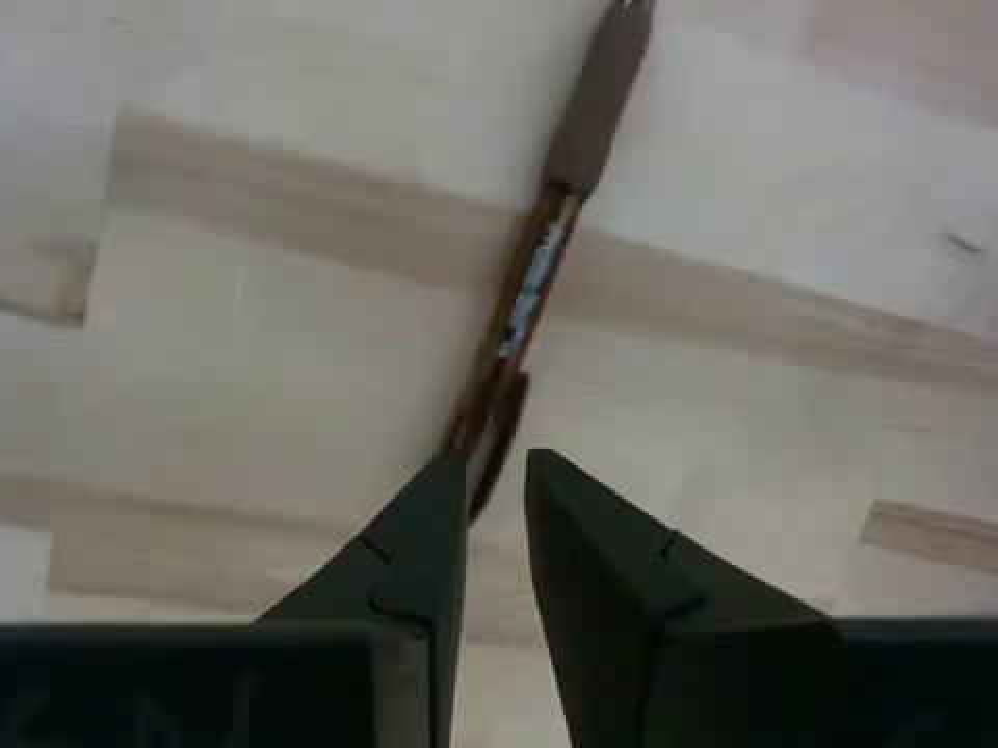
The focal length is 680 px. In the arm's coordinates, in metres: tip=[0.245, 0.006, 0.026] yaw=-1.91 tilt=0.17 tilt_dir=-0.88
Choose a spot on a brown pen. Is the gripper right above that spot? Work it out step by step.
Brown pen: at (483, 424)
Spot straight below the gripper: (482, 423)
Gap right in the picture ≈ 0.000 m
Gap up in the picture ≈ 0.000 m
Picture right, in the arm's axes = (cos(yaw), sin(yaw)) = (cos(-1.91), sin(-1.91)) = (-0.333, -0.943)
Picture up, in the arm's axes = (-sin(yaw), cos(yaw)) = (0.943, -0.333)
Move = gap right · picture right + gap up · picture up = 0.000 · (-0.333, -0.943) + 0.000 · (0.943, -0.333) = (0.000, 0.000) m
New position = tip + move = (0.245, 0.006) + (0.000, 0.000) = (0.245, 0.006) m
Distance to move = √(0.000² + 0.000²) = 0.000 m
Lined up (within 0.02 m)? 0.000 < 0.02, so yes
